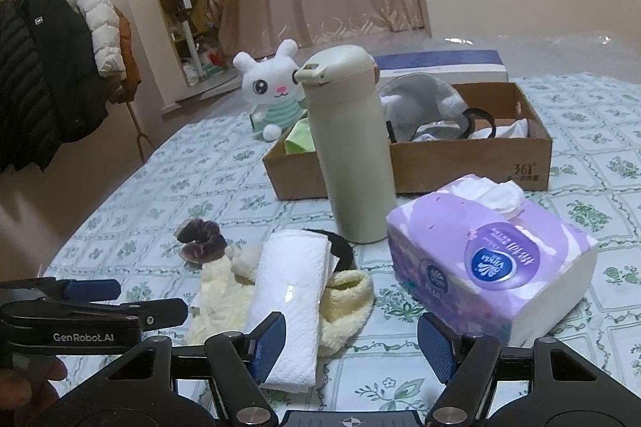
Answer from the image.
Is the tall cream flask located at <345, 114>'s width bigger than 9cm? No.
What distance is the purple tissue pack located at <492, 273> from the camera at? About 18cm.
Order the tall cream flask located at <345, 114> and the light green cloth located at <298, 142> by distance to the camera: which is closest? The tall cream flask sits closer.
